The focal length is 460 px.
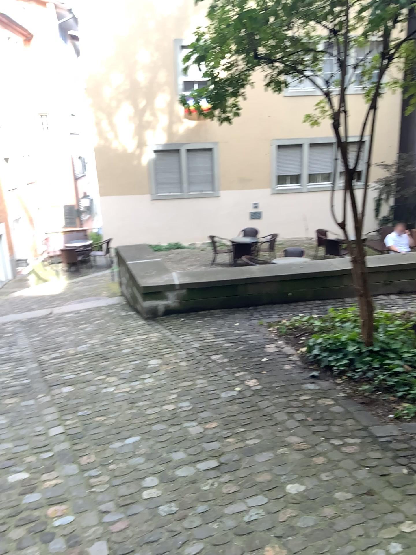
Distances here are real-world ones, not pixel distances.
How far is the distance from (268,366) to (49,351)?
2.12m

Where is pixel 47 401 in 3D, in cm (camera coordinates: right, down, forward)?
(-114, 93, 332)

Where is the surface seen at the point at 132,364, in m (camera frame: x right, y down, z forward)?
(-0.64, 0.79, 3.93)

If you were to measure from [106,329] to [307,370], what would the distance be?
91.5 inches

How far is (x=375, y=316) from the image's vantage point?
430cm

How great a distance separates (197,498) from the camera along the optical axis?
220 cm

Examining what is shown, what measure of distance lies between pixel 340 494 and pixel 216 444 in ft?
2.43

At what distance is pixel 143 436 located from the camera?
2777 mm

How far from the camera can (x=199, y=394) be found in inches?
130

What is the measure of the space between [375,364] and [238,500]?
1.74 meters

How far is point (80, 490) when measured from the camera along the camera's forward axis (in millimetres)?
2307

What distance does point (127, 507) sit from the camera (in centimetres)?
217

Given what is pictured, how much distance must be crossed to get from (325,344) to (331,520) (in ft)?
6.44

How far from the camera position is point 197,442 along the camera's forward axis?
268 cm

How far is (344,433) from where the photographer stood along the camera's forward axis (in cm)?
271

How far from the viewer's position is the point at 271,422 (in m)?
2.87

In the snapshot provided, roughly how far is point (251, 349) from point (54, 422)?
1.82 meters

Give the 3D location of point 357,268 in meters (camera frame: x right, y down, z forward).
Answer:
(1.23, -0.02, 3.79)
